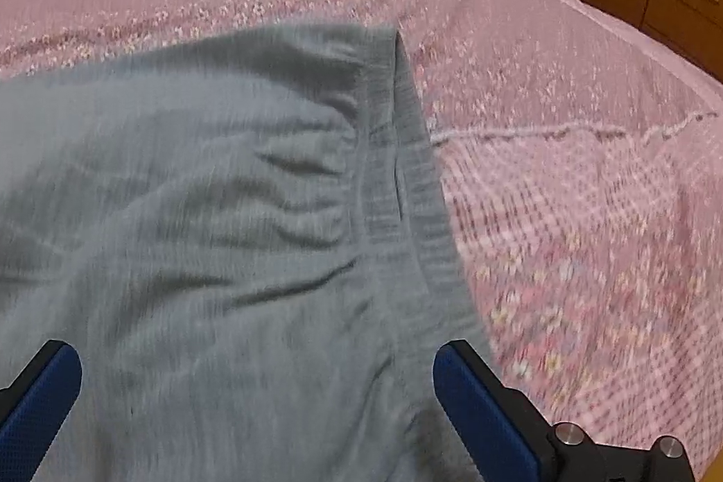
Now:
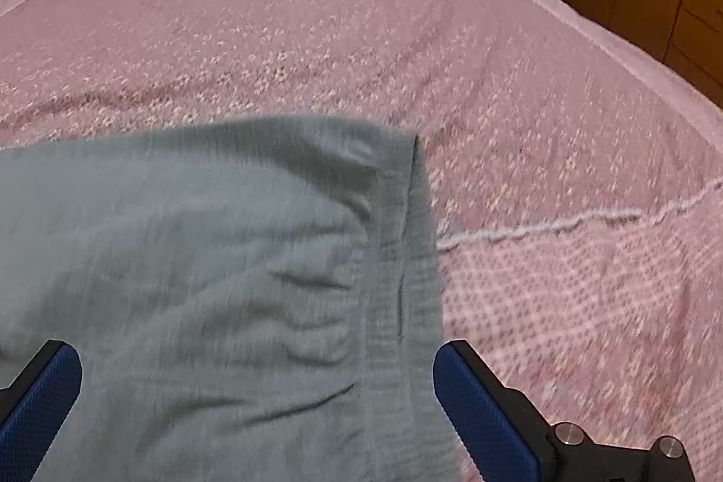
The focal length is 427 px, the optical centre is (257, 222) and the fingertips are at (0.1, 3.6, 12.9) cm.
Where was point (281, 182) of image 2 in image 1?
[263, 87]
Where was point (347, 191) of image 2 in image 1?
[331, 92]
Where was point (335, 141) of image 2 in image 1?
[316, 44]
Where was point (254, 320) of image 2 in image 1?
[240, 198]
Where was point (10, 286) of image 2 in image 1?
out of view
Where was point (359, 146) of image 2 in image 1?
[341, 46]
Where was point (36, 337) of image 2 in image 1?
[0, 226]
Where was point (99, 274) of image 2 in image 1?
[72, 164]
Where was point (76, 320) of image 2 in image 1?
[47, 211]
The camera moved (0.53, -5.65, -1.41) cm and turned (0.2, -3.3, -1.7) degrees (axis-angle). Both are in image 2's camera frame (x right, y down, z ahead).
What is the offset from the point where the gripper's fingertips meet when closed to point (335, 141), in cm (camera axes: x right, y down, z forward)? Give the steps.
Same point in image 1: (316, 44)
Lens distortion: too large to triangulate
Depth by eye ≈ 24.9 cm
Right of the camera ≈ 4.6 cm
Down from the camera ≈ -4.9 cm
Offset = (right, down, depth) − fingertips = (4.6, -4.9, 24.9) − (0.1, 3.6, 12.9) = (4.5, -8.5, 12.0) cm
Is that point where the fingertips would close? no
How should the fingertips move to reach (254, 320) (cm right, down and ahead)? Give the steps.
Same point in image 1: (240, 198)
Lens distortion: small
Without the rotation = (240, 198) rotated by (-0.2, 3.3, 1.7) degrees = (265, 199)
Disparity in y = 199 − 320 = -121 px
Pixels from centre = 199 − 222 = -23 px
Depth = (focal length × move down − pixels from centre × move ahead) / disparity = (427 × (-5.65) − (-23) × (-1.41)) / (-121) = (-2412.55 − 32.43) / (-121) = -2444.98 / (-121) = 20.2 cm
Right of the camera = (x − centre x) × depth / focal length = (254 − 257) × 20.2 / 427 = -0.1 cm
Down from the camera = (y − centre y) × depth / focal length = (320 − 222) × 20.2 / 427 = 4.6 cm
Offset = (right, down, depth) − fingertips = (-0.1, 4.6, 20.2) − (0.1, 3.6, 12.9) = (-0.2, 1.0, 7.3) cm
Is that point where the fingertips would close? no
